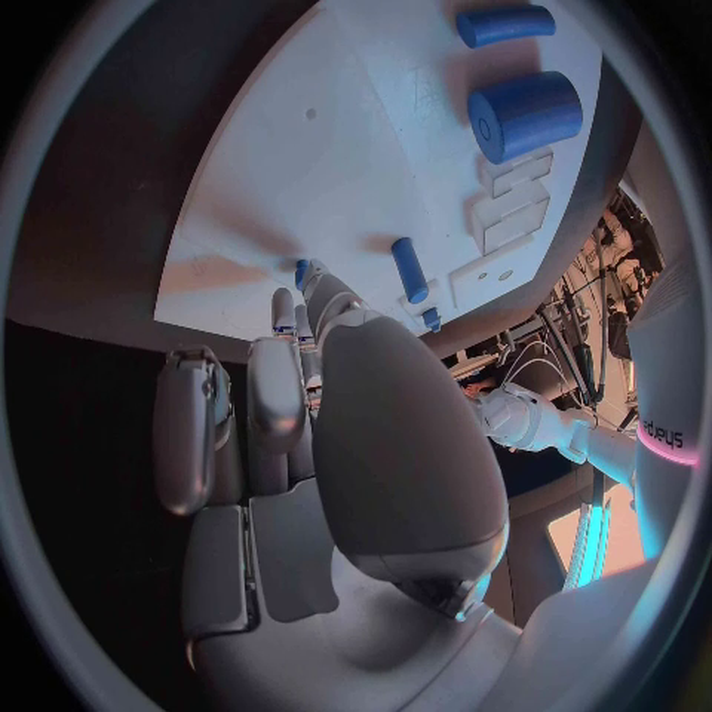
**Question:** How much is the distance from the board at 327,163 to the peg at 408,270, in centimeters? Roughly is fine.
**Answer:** 7 centimeters

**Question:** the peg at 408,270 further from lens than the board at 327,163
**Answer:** yes

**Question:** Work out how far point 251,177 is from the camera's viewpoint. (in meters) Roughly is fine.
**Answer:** 0.08 meters

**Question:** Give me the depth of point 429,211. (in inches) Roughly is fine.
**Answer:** 5 inches

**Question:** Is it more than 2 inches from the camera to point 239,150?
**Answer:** yes

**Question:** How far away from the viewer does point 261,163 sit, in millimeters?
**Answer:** 76 millimeters

